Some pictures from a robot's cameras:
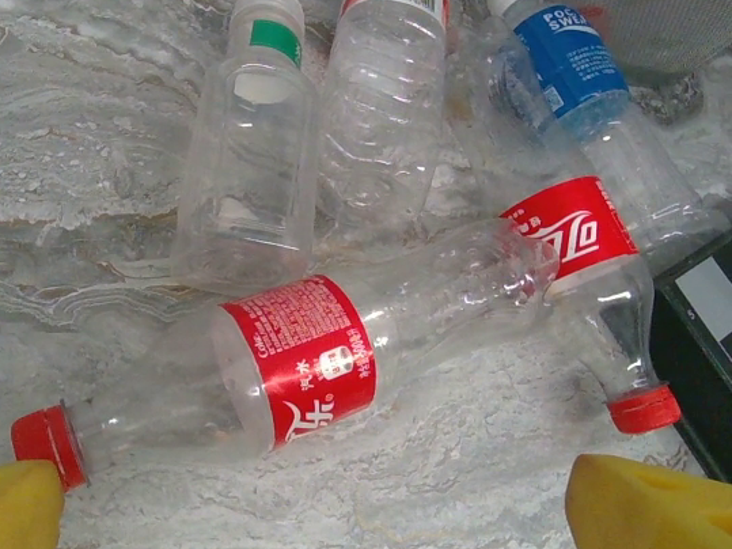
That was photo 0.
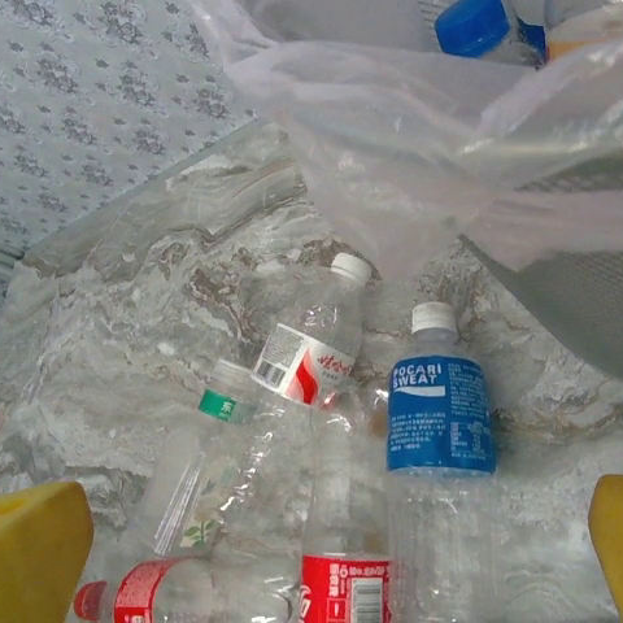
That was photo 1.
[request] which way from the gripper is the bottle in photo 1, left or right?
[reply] right
